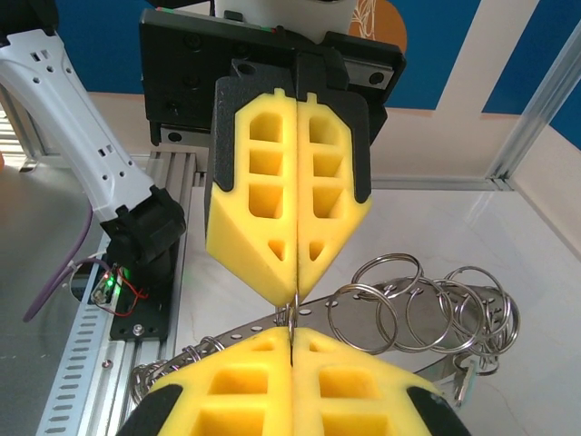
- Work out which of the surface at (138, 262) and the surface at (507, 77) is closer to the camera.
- the surface at (138, 262)
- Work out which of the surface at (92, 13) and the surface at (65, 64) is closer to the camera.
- the surface at (65, 64)
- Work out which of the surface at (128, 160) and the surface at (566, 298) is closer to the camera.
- the surface at (128, 160)
